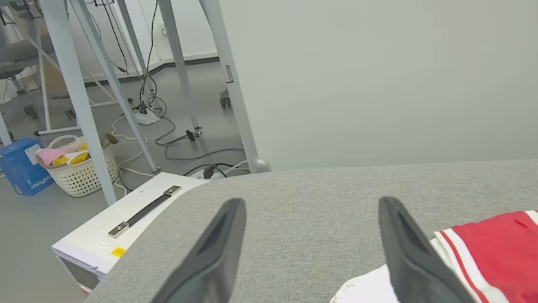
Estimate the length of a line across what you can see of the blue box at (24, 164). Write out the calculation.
Real span ≈ 20.7 cm
Endpoints: (12, 142), (39, 191)
Apparent span = √((39 - 12)² + (191 - 142)²) = 56 px
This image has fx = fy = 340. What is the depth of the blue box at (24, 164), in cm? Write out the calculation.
Distance from the camera = focal length · real span / apparent span = 340 · 20.7 / 56 = 125.7 cm
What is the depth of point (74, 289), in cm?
83.4
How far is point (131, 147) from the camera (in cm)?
157.8
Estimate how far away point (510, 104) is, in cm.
55.7
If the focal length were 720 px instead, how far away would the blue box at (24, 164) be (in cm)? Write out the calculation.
Distance from the camera = focal length · real span / apparent span = 720 · 20.7 / 56 = 266.1 cm
